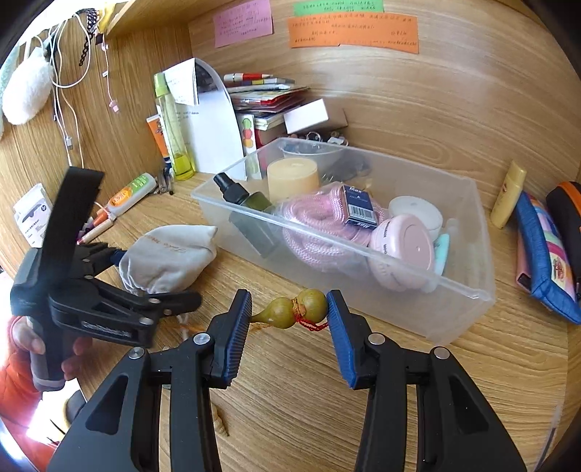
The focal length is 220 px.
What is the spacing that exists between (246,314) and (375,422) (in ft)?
0.246

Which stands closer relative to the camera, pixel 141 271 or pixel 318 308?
pixel 318 308

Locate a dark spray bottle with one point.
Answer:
(246, 203)

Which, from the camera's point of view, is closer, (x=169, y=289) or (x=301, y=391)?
(x=301, y=391)

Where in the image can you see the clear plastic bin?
[462,287]

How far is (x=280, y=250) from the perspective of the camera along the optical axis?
0.587 feet

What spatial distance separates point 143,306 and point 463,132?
0.417 metres

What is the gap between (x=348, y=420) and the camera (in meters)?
0.113

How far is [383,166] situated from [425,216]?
0.244 feet

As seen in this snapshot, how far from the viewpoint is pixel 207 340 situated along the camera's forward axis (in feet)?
0.246

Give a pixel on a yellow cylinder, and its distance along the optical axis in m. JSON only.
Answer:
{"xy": [292, 174], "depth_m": 0.214}

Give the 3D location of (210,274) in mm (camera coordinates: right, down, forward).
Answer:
(-78, 35, 221)

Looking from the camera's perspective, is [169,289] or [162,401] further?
[169,289]

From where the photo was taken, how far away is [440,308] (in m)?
0.114

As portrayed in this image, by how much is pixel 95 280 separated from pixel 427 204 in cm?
32.6

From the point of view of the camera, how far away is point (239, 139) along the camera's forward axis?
0.309 meters

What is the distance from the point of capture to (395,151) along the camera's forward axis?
0.306 m

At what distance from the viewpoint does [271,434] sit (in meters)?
0.110

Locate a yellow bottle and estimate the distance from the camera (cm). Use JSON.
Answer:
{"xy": [170, 126], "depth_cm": 32.3}

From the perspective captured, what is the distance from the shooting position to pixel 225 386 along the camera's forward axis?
0.064 metres

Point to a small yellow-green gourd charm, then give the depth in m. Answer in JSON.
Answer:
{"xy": [293, 309], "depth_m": 0.108}

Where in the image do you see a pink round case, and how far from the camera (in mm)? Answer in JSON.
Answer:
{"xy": [406, 251], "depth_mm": 149}

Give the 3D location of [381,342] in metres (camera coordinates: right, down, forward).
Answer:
(0.035, 0.038, 0.073)
